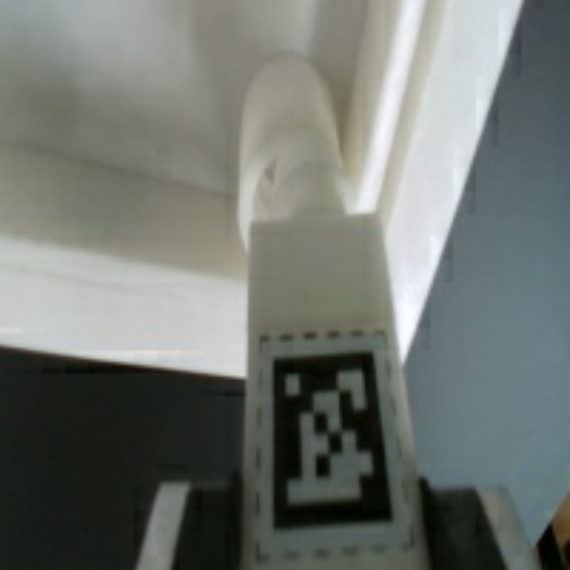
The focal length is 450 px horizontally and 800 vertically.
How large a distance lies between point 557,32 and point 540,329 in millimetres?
89

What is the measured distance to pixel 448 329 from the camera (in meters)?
0.21

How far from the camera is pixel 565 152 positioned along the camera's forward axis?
174mm

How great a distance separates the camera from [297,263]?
0.286 feet

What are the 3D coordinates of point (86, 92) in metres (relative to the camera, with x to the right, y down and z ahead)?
(-0.065, -0.036, 0.150)

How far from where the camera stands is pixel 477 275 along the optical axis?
7.74 inches

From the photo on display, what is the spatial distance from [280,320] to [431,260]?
8.4 centimetres

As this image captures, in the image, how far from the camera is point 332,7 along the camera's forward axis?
14.3 cm

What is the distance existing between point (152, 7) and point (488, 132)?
0.12 metres

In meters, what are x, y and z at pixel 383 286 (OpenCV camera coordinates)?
(0.019, 0.000, 0.085)

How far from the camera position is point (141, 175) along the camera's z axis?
164 mm

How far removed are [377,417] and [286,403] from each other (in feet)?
0.05

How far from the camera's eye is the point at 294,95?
0.14m

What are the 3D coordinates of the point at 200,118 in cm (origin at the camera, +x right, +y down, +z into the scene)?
(-2.9, -3.2, 15.6)

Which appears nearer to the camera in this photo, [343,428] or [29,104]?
[343,428]

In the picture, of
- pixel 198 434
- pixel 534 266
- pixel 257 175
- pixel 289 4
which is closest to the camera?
pixel 257 175

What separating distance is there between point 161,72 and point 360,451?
0.11 m

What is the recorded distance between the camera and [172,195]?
16.3cm

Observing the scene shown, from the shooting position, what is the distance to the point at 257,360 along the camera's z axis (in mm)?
81

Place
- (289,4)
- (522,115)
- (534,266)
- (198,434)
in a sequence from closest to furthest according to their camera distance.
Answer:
(289,4)
(522,115)
(534,266)
(198,434)

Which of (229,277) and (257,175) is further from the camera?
(229,277)

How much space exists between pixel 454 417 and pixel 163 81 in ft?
0.57

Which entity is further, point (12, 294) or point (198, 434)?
point (198, 434)
